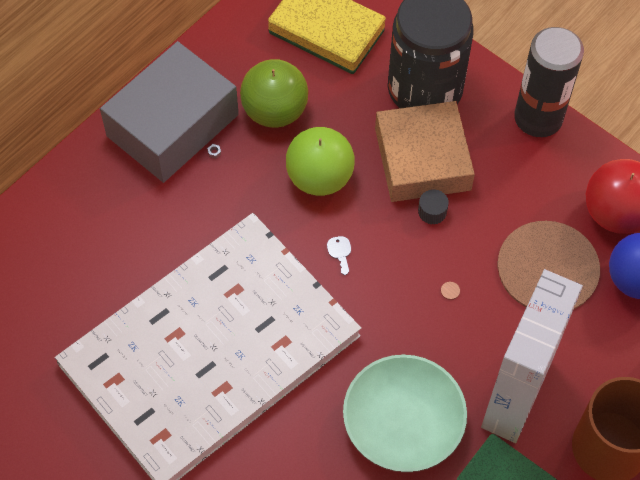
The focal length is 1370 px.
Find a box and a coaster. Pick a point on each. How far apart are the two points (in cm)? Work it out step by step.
Box: at (170, 111), depth ~ 142.0 cm
Coaster: at (550, 254), depth ~ 140.4 cm
Difference across the image ~ 41.8 cm
Depth difference = 142.0 - 140.4 = 1.6 cm
Total distance = sqrt(difference across the image**2 + depth difference**2) = sqrt(41.8**2 + 1.6**2) = 41.8 cm
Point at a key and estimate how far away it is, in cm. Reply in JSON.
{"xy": [340, 251], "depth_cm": 140.6}
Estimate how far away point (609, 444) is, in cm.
122.1
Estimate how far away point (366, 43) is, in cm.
149.9
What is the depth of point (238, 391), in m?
1.315
